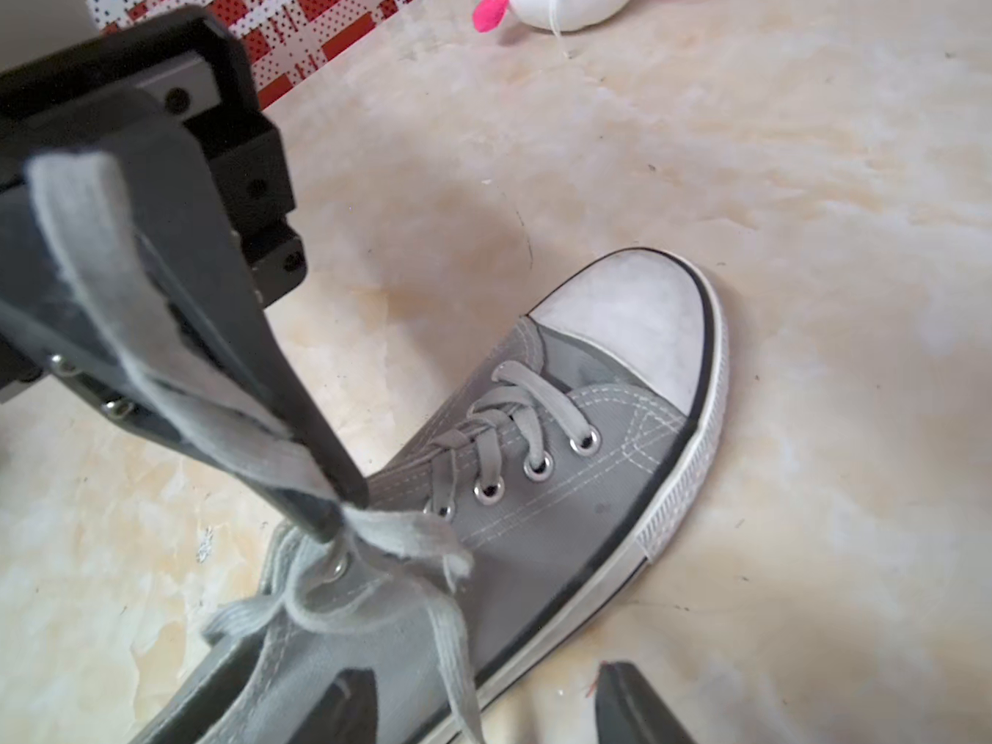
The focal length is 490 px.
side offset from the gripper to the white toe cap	0.053 metres to the right
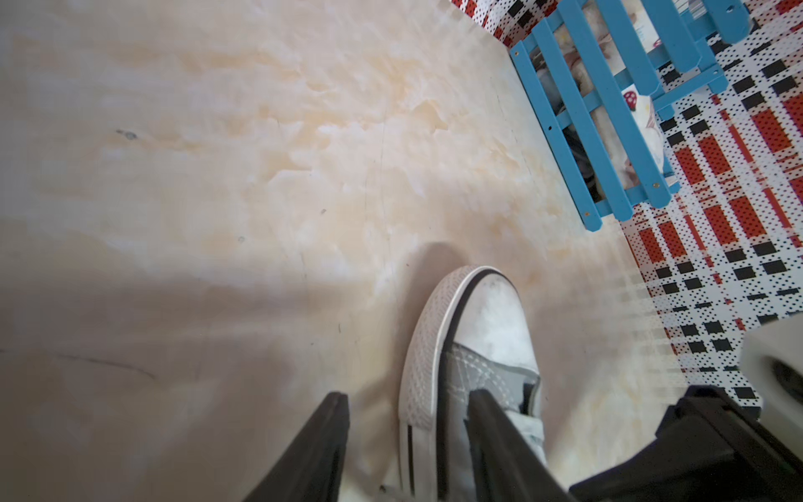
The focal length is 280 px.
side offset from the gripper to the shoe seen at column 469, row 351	0.030 metres to the right
